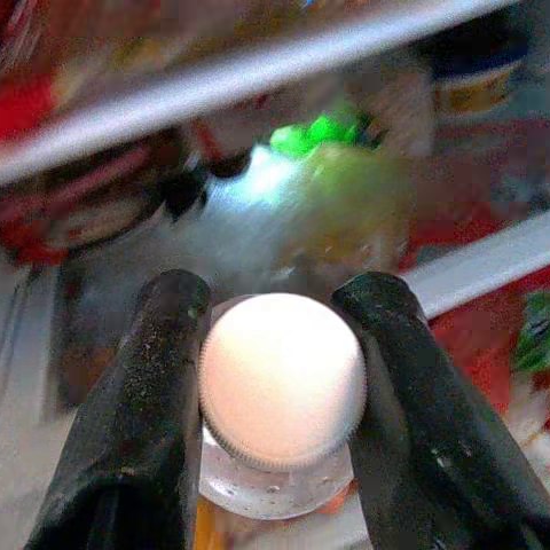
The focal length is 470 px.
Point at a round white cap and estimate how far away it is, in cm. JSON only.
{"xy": [281, 371], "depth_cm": 7.6}
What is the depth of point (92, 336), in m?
0.335
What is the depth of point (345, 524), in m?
0.348
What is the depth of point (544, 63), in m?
0.432
